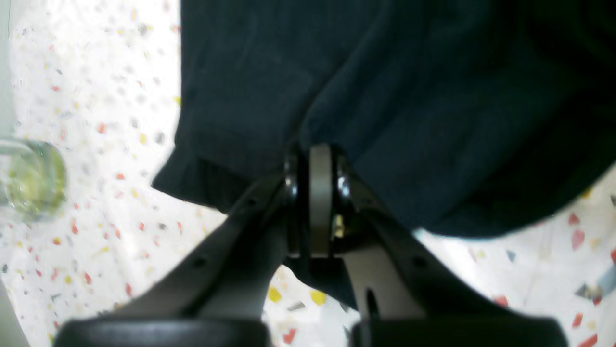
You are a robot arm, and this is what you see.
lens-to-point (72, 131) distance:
31.4 centimetres
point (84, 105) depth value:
30.8 centimetres
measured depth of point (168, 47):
26.0 centimetres
